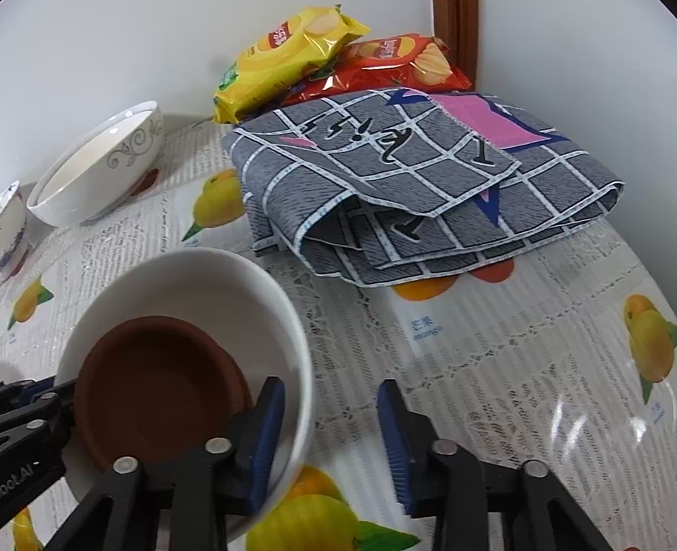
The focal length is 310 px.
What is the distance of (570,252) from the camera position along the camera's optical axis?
17.4 centimetres

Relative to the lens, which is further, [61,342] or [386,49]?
[386,49]

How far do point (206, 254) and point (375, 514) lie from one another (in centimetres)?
13.3

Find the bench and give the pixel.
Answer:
(577,419)

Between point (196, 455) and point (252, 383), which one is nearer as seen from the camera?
point (196, 455)

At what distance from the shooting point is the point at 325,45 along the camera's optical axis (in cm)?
24.2

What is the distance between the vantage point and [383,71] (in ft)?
0.88

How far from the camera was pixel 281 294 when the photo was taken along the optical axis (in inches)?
4.15

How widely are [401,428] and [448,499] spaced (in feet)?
0.10

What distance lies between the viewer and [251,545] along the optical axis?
0.319 feet

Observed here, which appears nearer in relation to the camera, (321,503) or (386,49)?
(321,503)

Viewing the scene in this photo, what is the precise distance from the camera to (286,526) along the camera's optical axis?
0.338ft

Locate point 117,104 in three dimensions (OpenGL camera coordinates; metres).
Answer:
(-0.305, 0.253, -0.310)

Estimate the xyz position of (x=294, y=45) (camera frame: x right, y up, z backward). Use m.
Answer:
(-0.041, 0.231, -0.249)

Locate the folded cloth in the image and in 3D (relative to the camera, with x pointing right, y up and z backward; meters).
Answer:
(425, 190), at (0.051, 0.051, -0.176)

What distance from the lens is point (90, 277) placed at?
21.2 centimetres

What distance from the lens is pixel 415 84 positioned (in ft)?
0.86

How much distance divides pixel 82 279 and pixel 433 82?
0.38 meters

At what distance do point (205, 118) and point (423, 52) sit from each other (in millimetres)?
308
